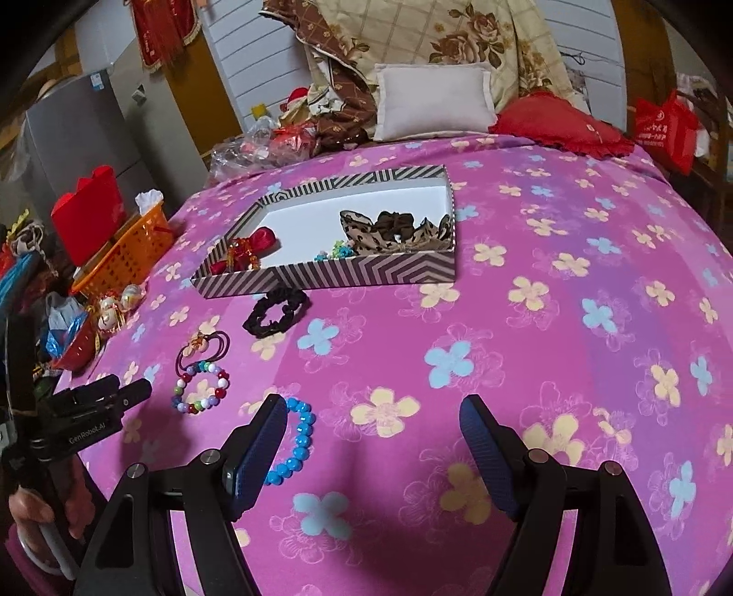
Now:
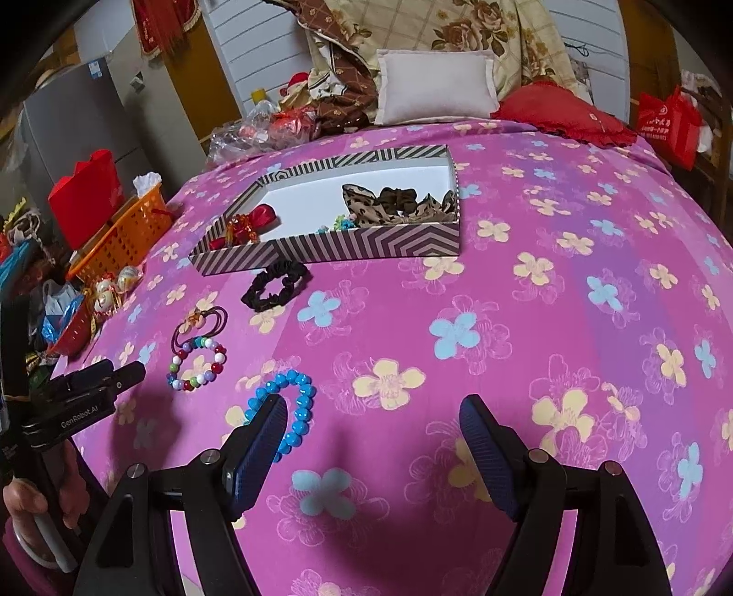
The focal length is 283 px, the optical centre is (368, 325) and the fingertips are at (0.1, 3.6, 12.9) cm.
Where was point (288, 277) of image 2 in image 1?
[288, 304]
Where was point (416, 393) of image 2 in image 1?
[410, 421]
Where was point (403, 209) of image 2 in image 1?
[401, 234]
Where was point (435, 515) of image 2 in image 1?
[427, 536]
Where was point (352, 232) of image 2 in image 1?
[350, 261]
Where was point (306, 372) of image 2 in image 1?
[306, 400]
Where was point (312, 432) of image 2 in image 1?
[312, 457]
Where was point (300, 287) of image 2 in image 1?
[300, 314]
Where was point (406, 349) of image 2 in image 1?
[401, 378]
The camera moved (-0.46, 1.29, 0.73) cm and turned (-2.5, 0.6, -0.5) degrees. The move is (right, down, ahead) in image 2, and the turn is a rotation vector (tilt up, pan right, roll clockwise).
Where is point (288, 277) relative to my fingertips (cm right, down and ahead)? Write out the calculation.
Same point in image 1: (288, 304)
Lens distortion: too large to triangulate
Depth ≈ 25.4 cm
Right of the camera ≈ -7.5 cm
Down from the camera ≈ -4.5 cm
From the fingertips = (right, down, depth) - fingertips = (-7.5, -4.5, 25.4) - (0.1, 3.6, 12.9) = (-7.6, -8.1, 12.5) cm
Between the fingers? no
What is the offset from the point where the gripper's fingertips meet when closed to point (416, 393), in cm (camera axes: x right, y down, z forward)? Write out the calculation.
Same point in image 1: (410, 421)
Lens distortion: too large to triangulate
Depth ≈ 17.5 cm
Right of the camera = (x - centre x) * depth / focal length = (416 - 368) * 17.5 / 283 = 3.0 cm
Down from the camera = (y - centre y) * depth / focal length = (393 - 325) * 17.5 / 283 = 4.2 cm
From the fingertips = (right, down, depth) - fingertips = (3.0, 4.2, 17.5) - (0.1, 3.6, 12.9) = (2.9, 0.6, 4.6) cm
Between the fingers? no
